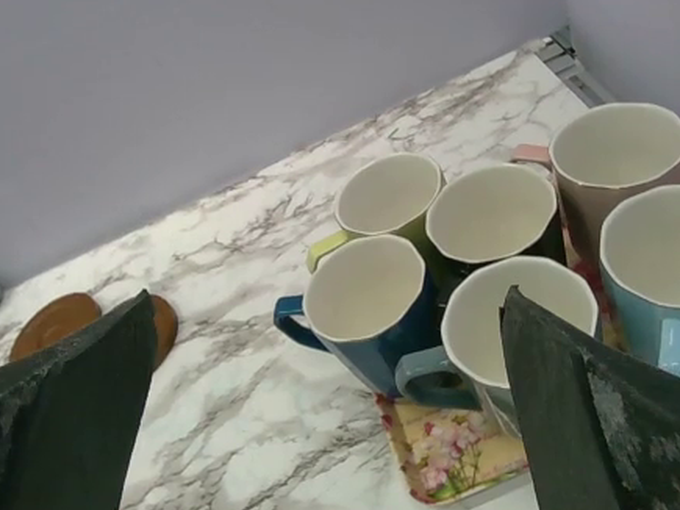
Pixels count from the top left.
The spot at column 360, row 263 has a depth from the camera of 16.4 inches.
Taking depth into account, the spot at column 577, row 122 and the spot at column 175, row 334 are 16.2 inches apart.
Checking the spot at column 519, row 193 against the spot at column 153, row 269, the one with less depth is the spot at column 519, row 193.
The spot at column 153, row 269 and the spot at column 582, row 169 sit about 18.8 inches from each other.
